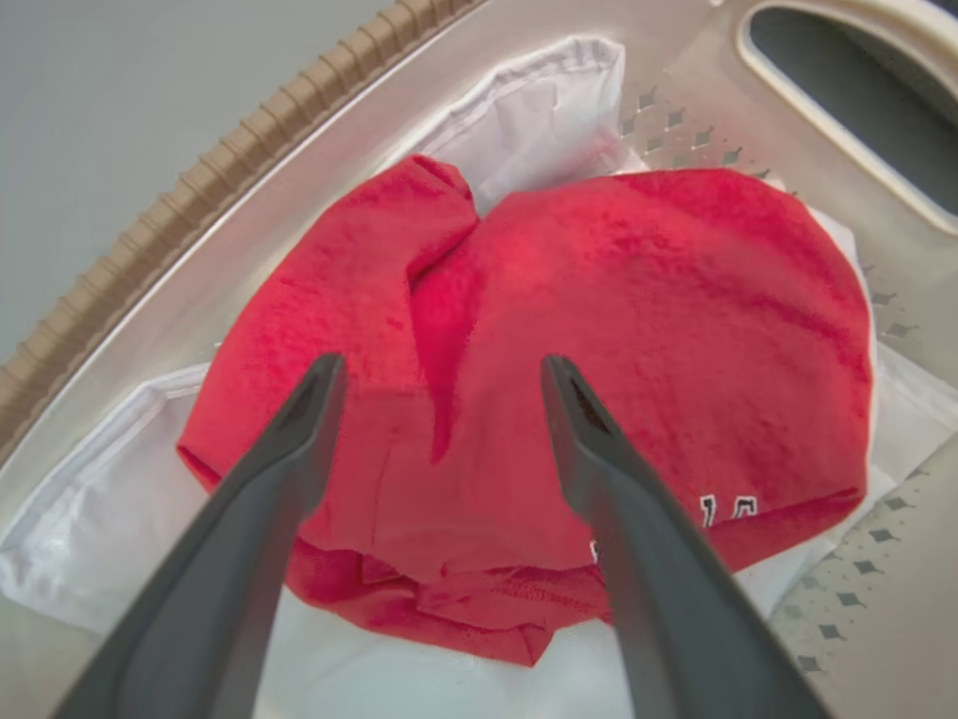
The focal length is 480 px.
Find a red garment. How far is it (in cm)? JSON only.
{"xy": [667, 276], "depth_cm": 14.9}
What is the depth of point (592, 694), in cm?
17.8
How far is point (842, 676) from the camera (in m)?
0.142
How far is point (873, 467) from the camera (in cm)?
17.0
